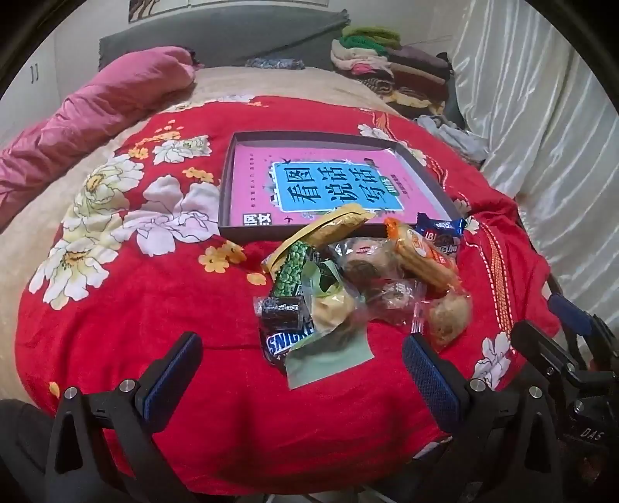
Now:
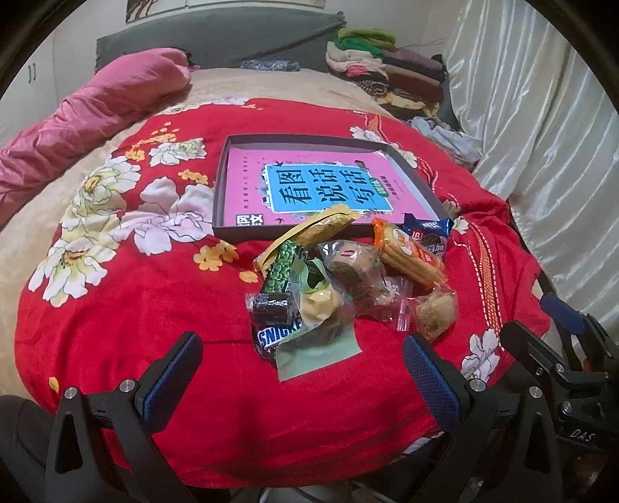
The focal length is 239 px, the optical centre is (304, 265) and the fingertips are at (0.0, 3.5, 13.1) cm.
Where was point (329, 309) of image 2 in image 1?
[342, 315]
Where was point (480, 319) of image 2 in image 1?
[492, 322]
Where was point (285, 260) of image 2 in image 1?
[296, 262]
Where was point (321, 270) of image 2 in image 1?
[333, 273]
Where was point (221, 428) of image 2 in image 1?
[225, 434]
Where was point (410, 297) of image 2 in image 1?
[424, 300]
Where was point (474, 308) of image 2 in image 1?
[486, 310]
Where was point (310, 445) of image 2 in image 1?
[317, 453]
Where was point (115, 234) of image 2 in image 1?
[117, 234]
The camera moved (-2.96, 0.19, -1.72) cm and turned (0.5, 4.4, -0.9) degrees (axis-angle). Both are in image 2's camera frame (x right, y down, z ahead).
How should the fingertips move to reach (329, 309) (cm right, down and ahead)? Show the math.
Match in image 1: (342, 315)
Lens distortion: small
Corrected for the turn = (342, 315) rotated by (-0.5, -4.4, 0.9) degrees = (323, 317)
Shift in y = 317 - 309 = 8 px, too small to triangulate
Depth ≈ 17.5 cm
Right of the camera = (x - centre x) · depth / focal length = (329 - 304) · 17.5 / 239 = 1.8 cm
Down from the camera = (y - centre y) · depth / focal length = (309 - 265) · 17.5 / 239 = 3.2 cm
From the fingertips = (right, down, depth) - fingertips = (1.8, 3.2, 17.5) - (0.0, 3.5, 13.1) = (1.8, -0.3, 4.4) cm
Would the fingertips close on that exact spot? no
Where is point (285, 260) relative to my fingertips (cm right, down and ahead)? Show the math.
Match in image 1: (296, 262)
Lens distortion: small
Corrected for the turn = (296, 262) rotated by (-0.5, -4.4, 0.9) degrees = (278, 264)
Shift in x = 278 - 285 = -7 px, too small to triangulate
Depth ≈ 19.8 cm
Right of the camera = (x - centre x) · depth / focal length = (285 - 304) · 19.8 / 239 = -1.6 cm
Down from the camera = (y - centre y) · depth / focal length = (260 - 265) · 19.8 / 239 = -0.4 cm
From the fingertips = (right, down, depth) - fingertips = (-1.6, -0.4, 19.8) - (0.0, 3.5, 13.1) = (-1.6, -3.9, 6.7) cm
Would the fingertips close on that exact spot? no
